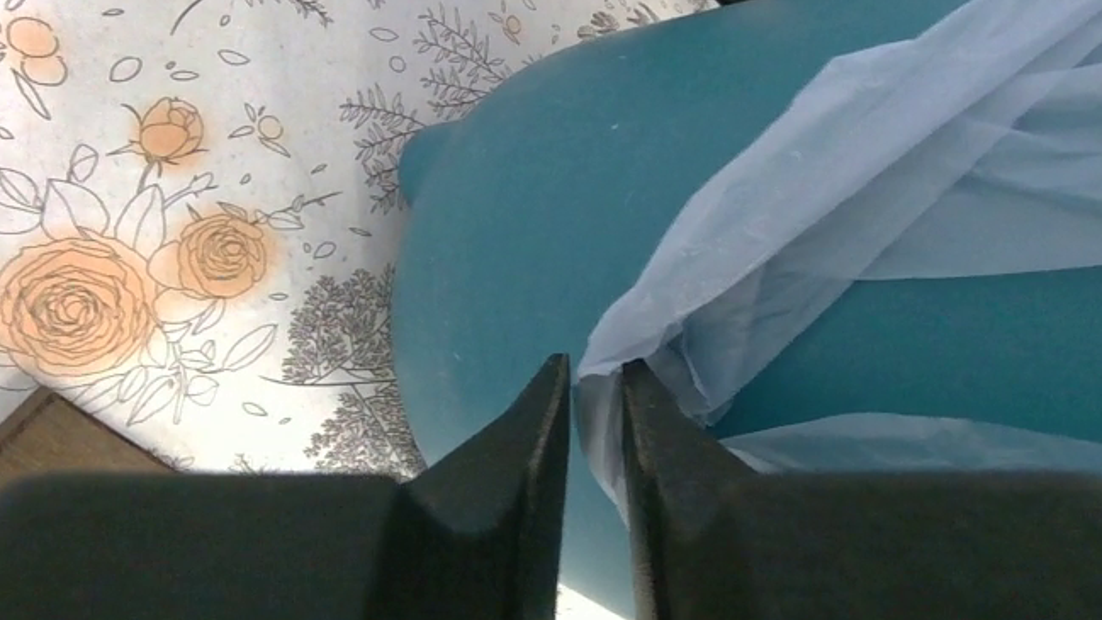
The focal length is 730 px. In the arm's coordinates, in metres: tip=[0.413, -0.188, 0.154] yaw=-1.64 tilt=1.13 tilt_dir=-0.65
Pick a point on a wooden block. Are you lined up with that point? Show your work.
Wooden block: pixel (46, 439)
Going straight down, the gripper lands at: (597, 361)
Gap right in the image ≈ -0.066 m
Gap up in the image ≈ -0.026 m
Image right, in the arm's axes = (cos(yaw), sin(yaw)) = (cos(-1.64), sin(-1.64)) = (-0.069, -0.998)
Image up, in the arm's axes = (-sin(yaw), cos(yaw)) = (0.998, -0.069)
Move = gap right * image right + gap up * image up = -0.066 * (-0.069, -0.998) + (-0.026) * (0.998, -0.069) = (-0.021, 0.068) m
New position = tip + move = (0.413, -0.188) + (-0.021, 0.068) = (0.392, -0.120) m
Length of the move = sqrt((-0.021)^2 + 0.068^2) = 0.071 m
Lined up (within 0.02 m)? 0.071 >= 0.02, so no
